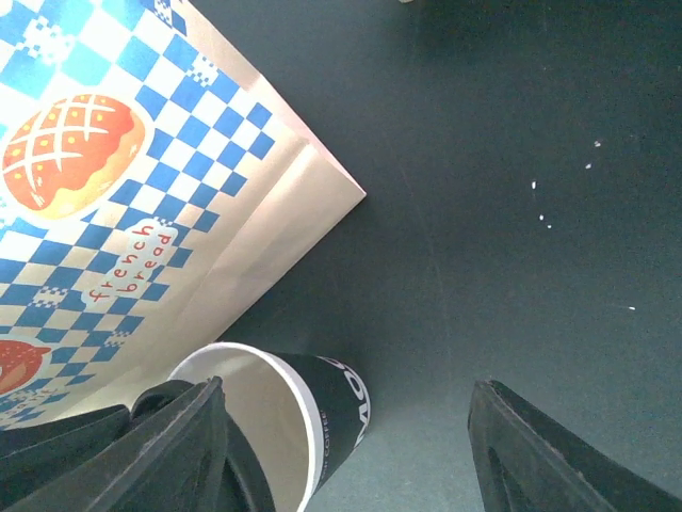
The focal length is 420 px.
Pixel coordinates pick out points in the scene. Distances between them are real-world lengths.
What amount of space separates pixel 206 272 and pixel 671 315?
0.252 meters

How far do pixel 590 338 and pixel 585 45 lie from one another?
0.176 meters

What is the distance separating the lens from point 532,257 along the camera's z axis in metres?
0.245

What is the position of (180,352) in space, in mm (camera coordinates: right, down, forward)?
(-107, 65, 284)

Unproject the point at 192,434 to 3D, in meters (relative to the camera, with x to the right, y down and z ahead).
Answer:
(-0.029, 0.036, 0.083)

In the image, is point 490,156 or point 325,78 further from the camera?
point 325,78

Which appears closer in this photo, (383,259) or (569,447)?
(569,447)

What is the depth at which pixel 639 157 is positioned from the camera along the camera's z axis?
0.231 meters

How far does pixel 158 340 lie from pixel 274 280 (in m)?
0.090

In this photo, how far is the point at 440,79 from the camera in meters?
0.287

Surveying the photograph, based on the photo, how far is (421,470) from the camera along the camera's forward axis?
0.250 m

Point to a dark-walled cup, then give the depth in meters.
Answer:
(330,411), 0.196 meters

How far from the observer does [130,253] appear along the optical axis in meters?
0.189

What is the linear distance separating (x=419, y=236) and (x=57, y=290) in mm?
202

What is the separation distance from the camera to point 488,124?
0.268 metres

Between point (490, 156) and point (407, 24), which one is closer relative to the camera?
point (490, 156)

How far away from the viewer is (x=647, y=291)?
0.220m

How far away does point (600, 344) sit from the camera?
22.4 cm
